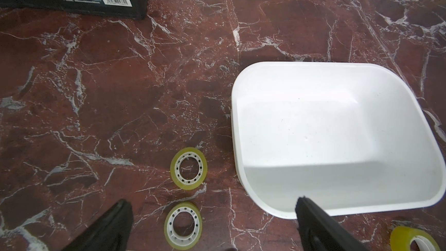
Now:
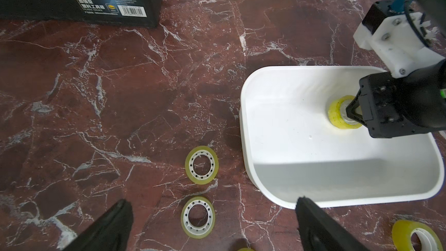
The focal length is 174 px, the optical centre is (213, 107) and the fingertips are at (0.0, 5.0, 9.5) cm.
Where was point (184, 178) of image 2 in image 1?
[170, 182]
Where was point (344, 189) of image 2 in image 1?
[340, 194]
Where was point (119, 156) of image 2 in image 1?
[98, 158]
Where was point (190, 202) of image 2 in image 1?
[175, 209]
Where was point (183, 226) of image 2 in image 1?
[166, 237]
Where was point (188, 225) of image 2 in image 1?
[172, 234]
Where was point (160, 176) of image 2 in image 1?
[143, 180]
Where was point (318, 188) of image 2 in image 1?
[314, 193]
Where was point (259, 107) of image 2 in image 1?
[252, 106]
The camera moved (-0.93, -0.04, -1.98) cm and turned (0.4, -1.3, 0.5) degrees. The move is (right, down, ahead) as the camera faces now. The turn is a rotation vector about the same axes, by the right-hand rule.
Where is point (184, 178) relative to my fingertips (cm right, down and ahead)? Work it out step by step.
In image 1: (170, 182)
Lens distortion: small
Corrected for the turn = (170, 182) rotated by (-0.4, 1.3, -0.5) degrees = (175, 183)
Parallax in x = 175 − 184 = -9 px, too small to triangulate
Estimated depth ≈ 24.4 cm
Right of the camera ≈ -4.1 cm
Down from the camera ≈ 9.3 cm
From the fingertips = (right, down, depth) − fingertips = (-4.1, 9.3, 24.4) − (0.0, 5.0, 9.5) = (-4.1, 4.3, 14.9) cm
Between the fingers? no
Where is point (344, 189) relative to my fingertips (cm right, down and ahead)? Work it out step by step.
In image 1: (340, 194)
Lens distortion: small
Corrected for the turn = (340, 194) rotated by (-0.4, 1.3, -0.5) degrees = (347, 196)
Parallax in y = 196 − 189 = 7 px, too small to triangulate
Estimated depth ≈ 24.4 cm
Right of the camera ≈ 18.4 cm
Down from the camera ≈ 10.8 cm
From the fingertips = (right, down, depth) − fingertips = (18.4, 10.8, 24.4) − (0.0, 5.0, 9.5) = (18.4, 5.8, 14.9) cm
Between the fingers? no
